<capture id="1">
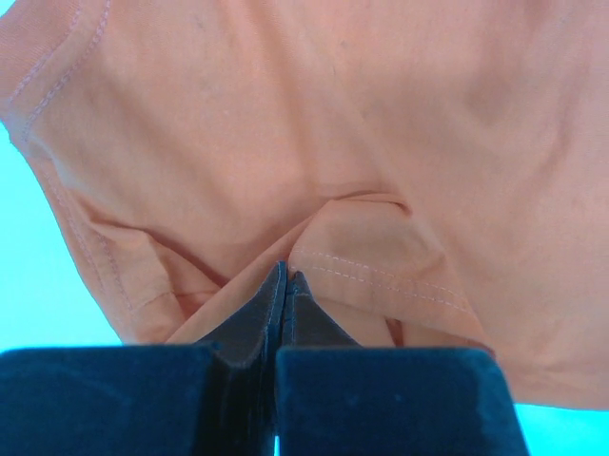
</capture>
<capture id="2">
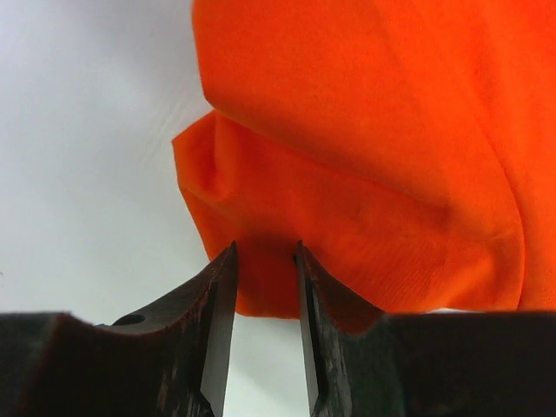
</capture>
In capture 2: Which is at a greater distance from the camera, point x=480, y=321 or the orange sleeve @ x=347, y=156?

The orange sleeve @ x=347, y=156, by depth.

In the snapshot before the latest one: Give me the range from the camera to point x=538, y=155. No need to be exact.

The depth is 0.17 meters.

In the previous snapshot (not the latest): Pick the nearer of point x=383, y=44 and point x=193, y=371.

Point x=193, y=371, by the look of it.

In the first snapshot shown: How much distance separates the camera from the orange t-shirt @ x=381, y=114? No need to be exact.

Approximately 0.16 meters.

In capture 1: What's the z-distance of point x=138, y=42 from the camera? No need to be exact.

Close to 0.15 meters.

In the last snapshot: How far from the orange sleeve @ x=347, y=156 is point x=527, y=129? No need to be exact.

About 0.07 meters, straight-line.

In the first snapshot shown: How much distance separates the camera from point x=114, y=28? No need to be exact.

Its depth is about 0.15 meters.

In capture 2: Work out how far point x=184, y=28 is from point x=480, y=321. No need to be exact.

roughly 0.14 meters

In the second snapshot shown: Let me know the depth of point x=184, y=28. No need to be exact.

0.13 meters from the camera.

